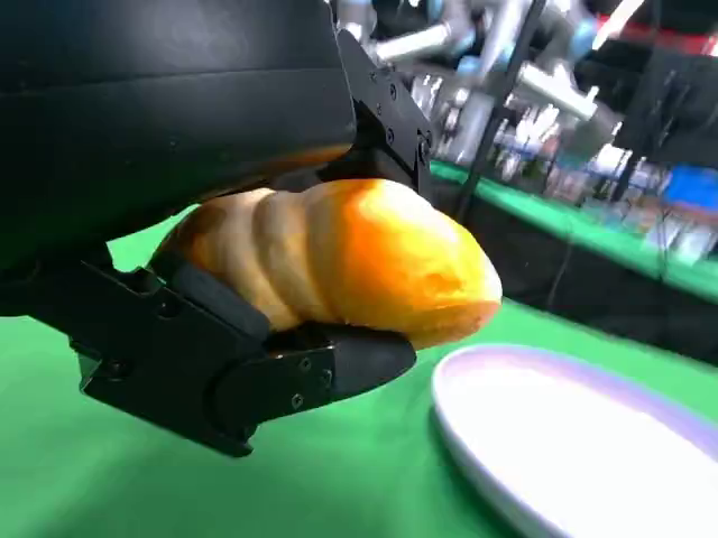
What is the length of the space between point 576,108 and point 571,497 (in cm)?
149.8

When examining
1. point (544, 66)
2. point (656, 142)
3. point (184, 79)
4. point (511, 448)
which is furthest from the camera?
point (656, 142)

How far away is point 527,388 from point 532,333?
149 mm

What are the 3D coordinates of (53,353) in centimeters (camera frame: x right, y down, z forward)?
(-15.0, 4.0, 21.1)

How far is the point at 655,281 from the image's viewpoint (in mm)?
874

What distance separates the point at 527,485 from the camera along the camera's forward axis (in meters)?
0.207

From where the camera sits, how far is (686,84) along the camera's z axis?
1.960 m

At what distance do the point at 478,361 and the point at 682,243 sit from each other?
82.5 centimetres

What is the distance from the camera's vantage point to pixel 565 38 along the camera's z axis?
158.3 cm

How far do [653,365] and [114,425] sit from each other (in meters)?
0.468

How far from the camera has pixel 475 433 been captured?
0.772 ft

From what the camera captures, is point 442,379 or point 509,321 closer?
point 442,379

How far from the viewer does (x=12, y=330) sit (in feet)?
0.724

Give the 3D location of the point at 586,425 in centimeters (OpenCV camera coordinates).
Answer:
(13.8, 9.7, 27.3)

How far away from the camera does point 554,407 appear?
28.5cm

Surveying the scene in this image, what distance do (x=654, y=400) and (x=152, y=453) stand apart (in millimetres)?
305

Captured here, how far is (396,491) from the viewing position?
18.7cm

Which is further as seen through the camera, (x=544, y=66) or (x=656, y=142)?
(x=656, y=142)

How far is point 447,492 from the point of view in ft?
0.635

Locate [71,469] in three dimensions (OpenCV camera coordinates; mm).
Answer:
(-104, 71, 155)

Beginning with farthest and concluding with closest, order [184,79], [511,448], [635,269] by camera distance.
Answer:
[635,269]
[511,448]
[184,79]

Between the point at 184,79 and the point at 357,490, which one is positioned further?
the point at 357,490

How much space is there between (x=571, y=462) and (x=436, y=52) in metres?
1.691
